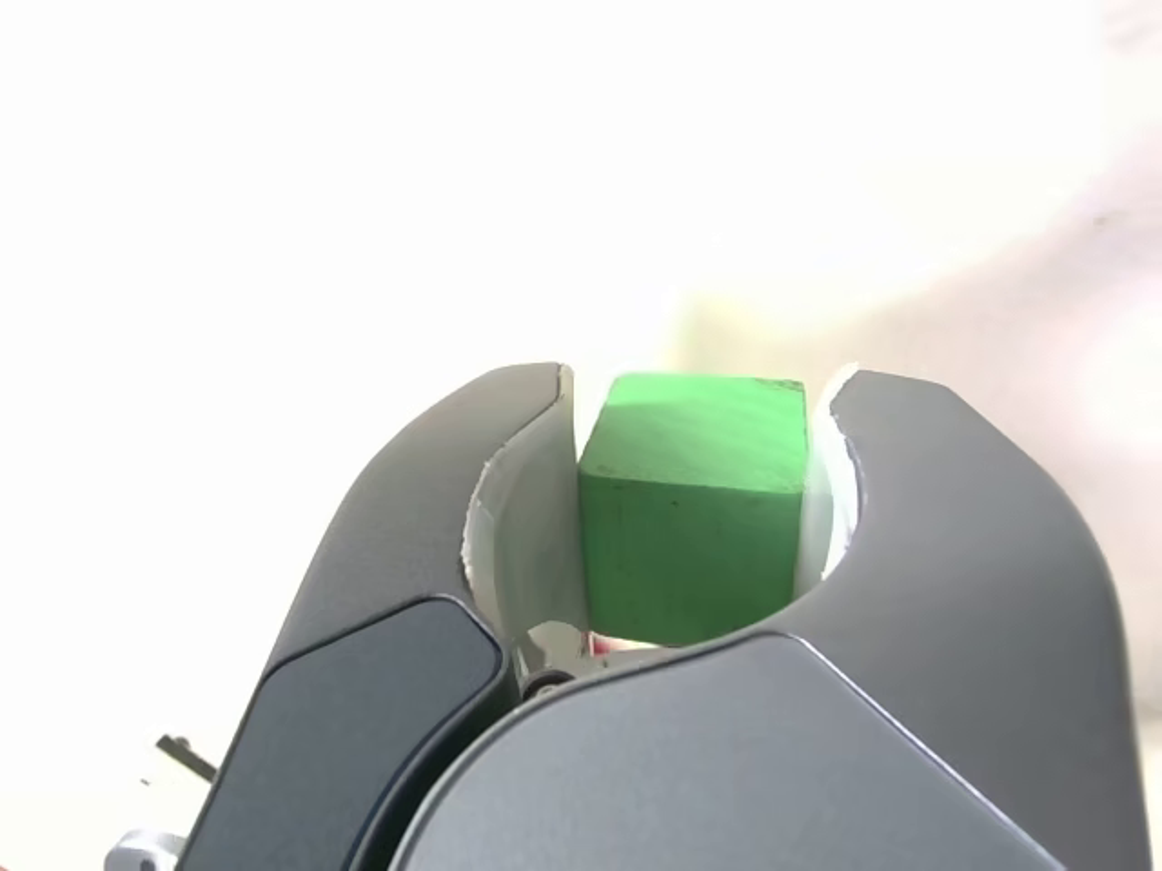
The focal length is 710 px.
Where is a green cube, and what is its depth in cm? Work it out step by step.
Location: (696, 505)
Edges: (580, 505), (799, 514)
Size in pixels = sqrt((799 - 580)**2 + (514 - 505)**2) = 219 px
True size ~ 3.3 cm
Depth = focal length * true size / size in pixels = 710 * 3.3 / 219 = 10.7 cm
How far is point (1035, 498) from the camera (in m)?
0.073
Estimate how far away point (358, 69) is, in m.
0.173
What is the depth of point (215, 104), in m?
0.187
